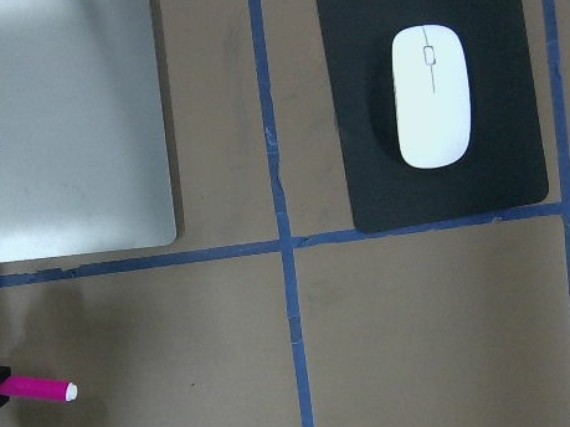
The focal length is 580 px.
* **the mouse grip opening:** 58 millimetres
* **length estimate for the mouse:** 112 millimetres
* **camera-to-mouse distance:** 452 millimetres
